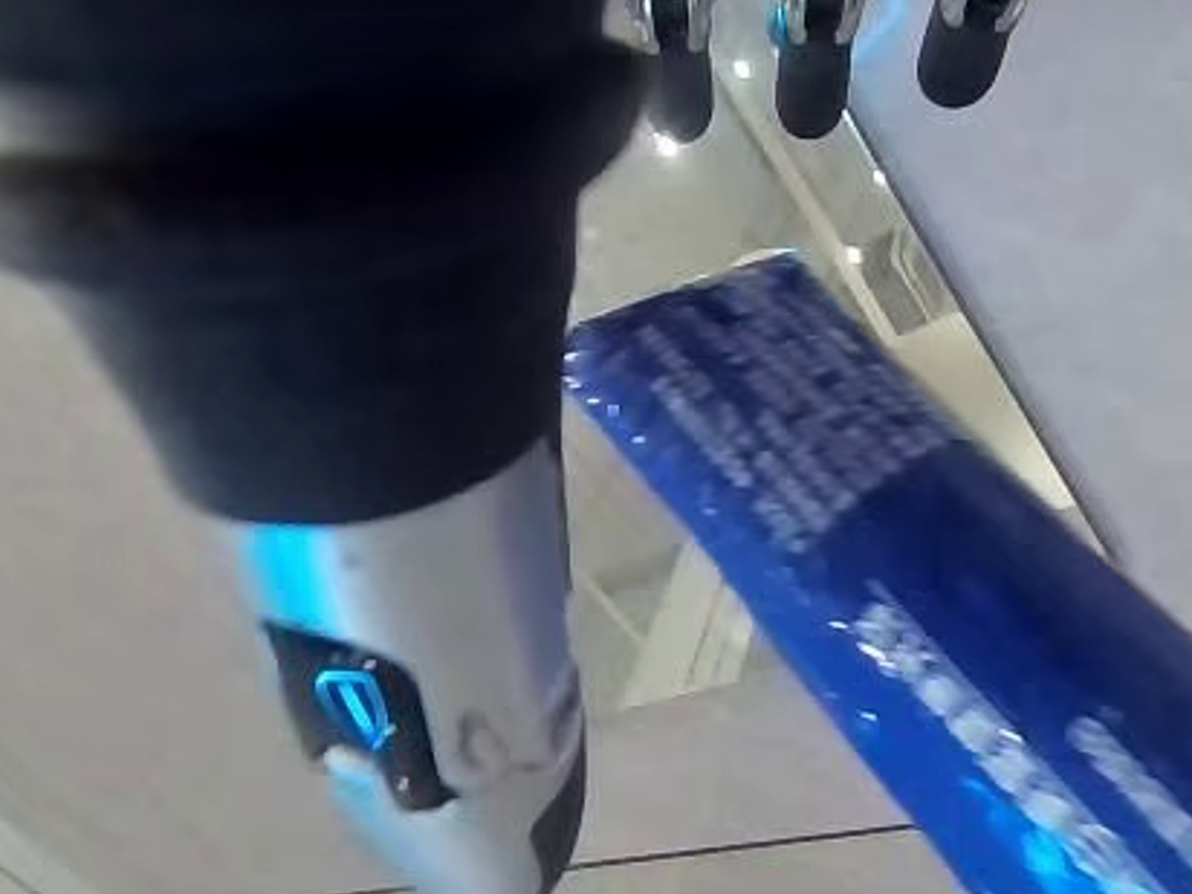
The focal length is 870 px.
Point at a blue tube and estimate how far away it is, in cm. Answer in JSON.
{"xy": [1161, 846], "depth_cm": 8.2}
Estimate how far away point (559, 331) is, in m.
0.075
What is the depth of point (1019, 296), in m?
0.480
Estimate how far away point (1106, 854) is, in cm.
8.4
